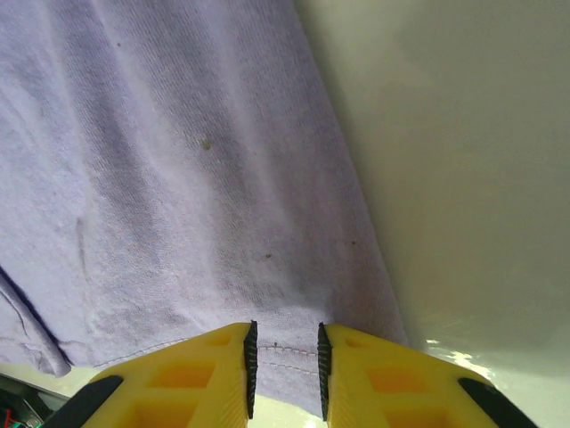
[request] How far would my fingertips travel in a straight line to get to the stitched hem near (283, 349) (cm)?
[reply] 2.4 cm.
